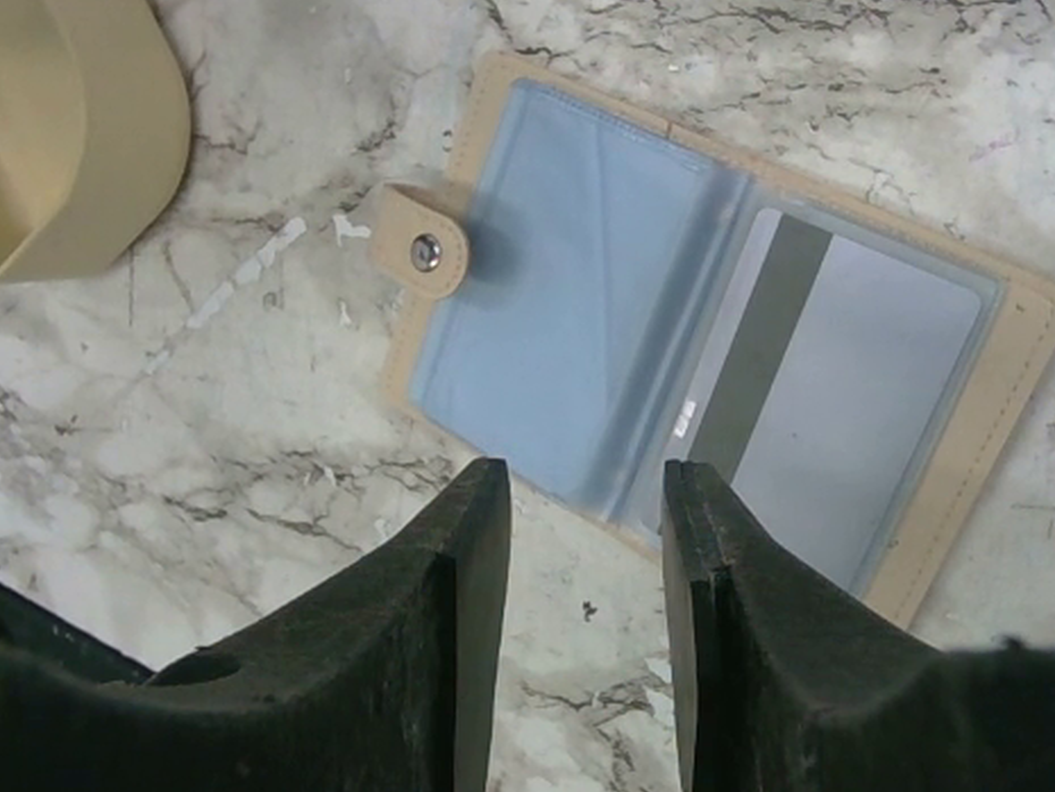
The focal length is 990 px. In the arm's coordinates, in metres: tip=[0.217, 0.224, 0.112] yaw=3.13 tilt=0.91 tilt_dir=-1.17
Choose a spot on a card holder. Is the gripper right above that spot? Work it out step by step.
Card holder: at (695, 312)
Going straight down, the gripper lands at: (783, 410)
Offset right in the image ~ -0.020 m
Offset up in the image ~ 0.023 m
Image right, in the arm's axes = (cos(yaw), sin(yaw)) = (cos(3.13), sin(3.13)) = (-1.000, 0.012)
Image up, in the arm's axes = (-sin(yaw), cos(yaw)) = (-0.012, -1.000)
Move = offset right * image right + offset up * image up = -0.020 * (-1.000, 0.012) + 0.023 * (-0.012, -1.000) = (0.020, -0.023) m
Target = tip + move = (0.217, 0.224) + (0.020, -0.023) = (0.237, 0.201) m
Distance to move = sqrt(0.020**2 + (-0.023)**2) = 0.030 m
Lined up (within 0.02 m)? 0.030 >= 0.02, so no
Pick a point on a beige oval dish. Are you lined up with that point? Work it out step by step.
Beige oval dish: at (21, 107)
Going straight down, the gripper lands at: (783, 410)
Offset right in the image ~ -0.278 m
Offset up in the image ~ 0.094 m
Image right, in the arm's axes = (cos(yaw), sin(yaw)) = (cos(3.13), sin(3.13)) = (-1.000, 0.012)
Image up, in the arm's axes = (-sin(yaw), cos(yaw)) = (-0.012, -1.000)
Move = offset right * image right + offset up * image up = -0.278 * (-1.000, 0.012) + 0.094 * (-0.012, -1.000) = (0.277, -0.097) m
Target = tip + move = (0.217, 0.224) + (0.277, -0.097) = (0.494, 0.127) m
Distance to move = sqrt(0.277**2 + (-0.097)**2) = 0.293 m
Lined up (within 0.02 m)? 0.293 >= 0.02, so no
